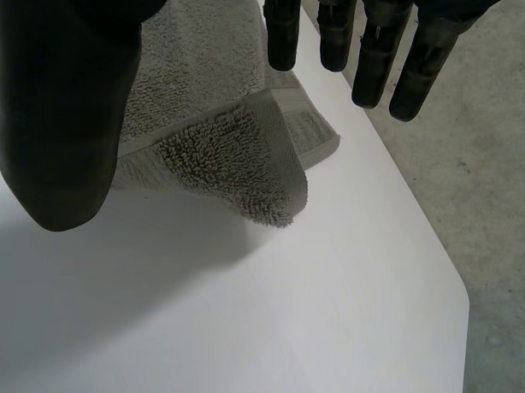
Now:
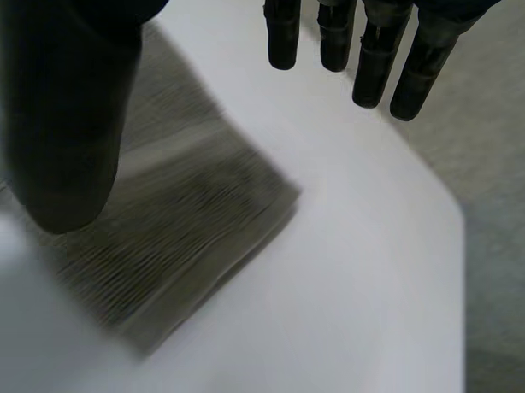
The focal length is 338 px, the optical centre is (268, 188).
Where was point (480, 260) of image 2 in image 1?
[478, 349]
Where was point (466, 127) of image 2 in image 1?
[486, 219]
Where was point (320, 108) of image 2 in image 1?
[366, 168]
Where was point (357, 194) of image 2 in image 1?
[388, 247]
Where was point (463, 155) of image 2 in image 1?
[479, 243]
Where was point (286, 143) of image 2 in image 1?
[340, 186]
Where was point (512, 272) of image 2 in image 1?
[508, 370]
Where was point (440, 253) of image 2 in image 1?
[447, 324]
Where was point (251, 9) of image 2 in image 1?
[324, 75]
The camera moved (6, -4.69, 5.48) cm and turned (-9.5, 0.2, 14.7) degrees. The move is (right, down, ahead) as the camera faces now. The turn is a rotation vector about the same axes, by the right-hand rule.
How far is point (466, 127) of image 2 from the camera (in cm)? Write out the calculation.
Same point in image 1: (486, 219)
Lens distortion: small
Corrected for the turn = (486, 219) rotated by (9.5, -0.2, -14.7) degrees = (481, 107)
Disparity in y = 107 − 127 = -20 px
Pixels from centre = 107 − 188 = -81 px
Depth = (focal length × move down − pixels from centre × move ahead) / disparity = (338 × (-4.69) − (-81) × 5.48) / (-20) = (-1585.22 − (-443.88)) / (-20) = -1141.34 / (-20) = 57.1 cm
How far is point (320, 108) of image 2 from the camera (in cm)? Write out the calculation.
Same point in image 1: (366, 168)
Lens distortion: small
Corrected for the turn = (366, 168) rotated by (9.5, -0.2, -14.7) degrees = (352, 86)
Disparity in x = 352 − 320 = 32 px
Pixels from centre = 352 − 268 = 84 px
Depth = (focal length × move right − pixels from centre × move ahead) / disparity = (338 × 6 − 84 × 5.48) / 32 = (2028 − 460.32) / 32 = 1567.68 / 32 = 49.0 cm
